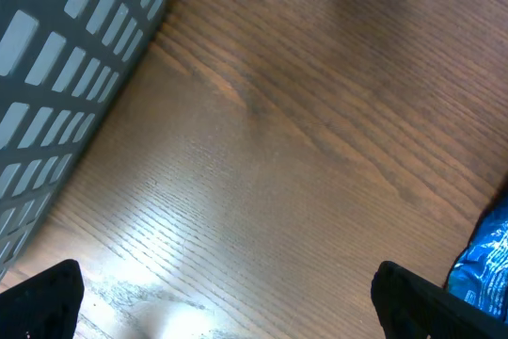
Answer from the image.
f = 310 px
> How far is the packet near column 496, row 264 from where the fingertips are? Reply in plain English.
The distance separating the packet near column 496, row 264 from the fingertips is 30.6 centimetres.
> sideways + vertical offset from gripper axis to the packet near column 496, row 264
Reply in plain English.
To line the gripper up with the packet near column 496, row 264 in its own frame, it should move 24.4 centimetres to the right and 12.3 centimetres down.
